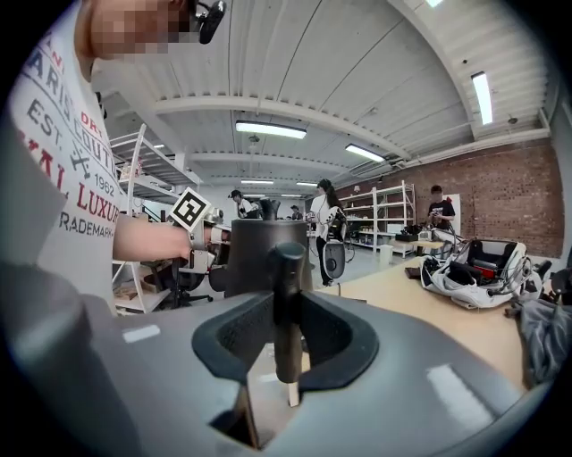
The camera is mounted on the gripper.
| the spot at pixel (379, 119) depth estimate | 181.4 cm |
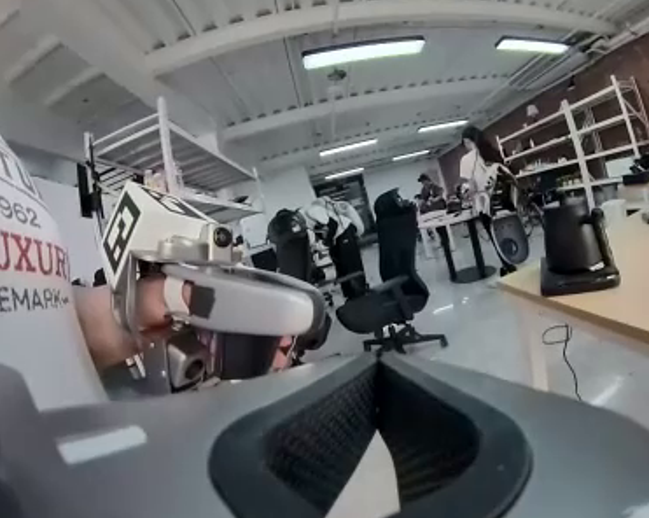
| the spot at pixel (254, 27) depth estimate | 170.9 cm |
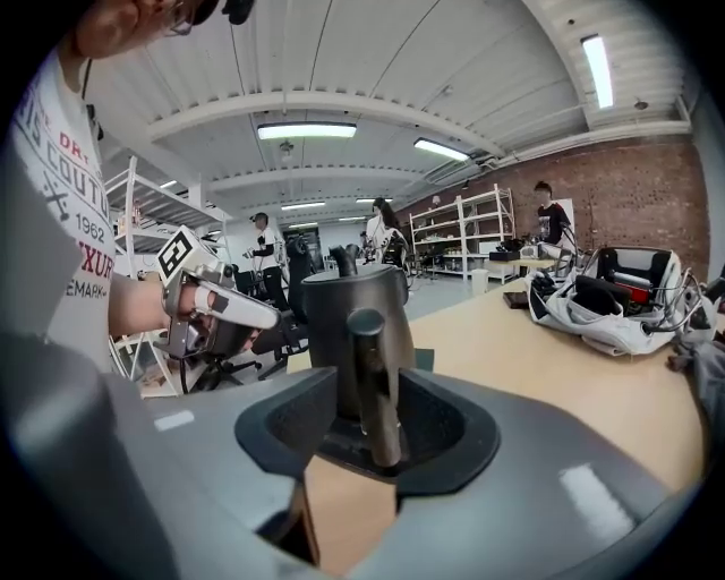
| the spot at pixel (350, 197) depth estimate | 444.7 cm |
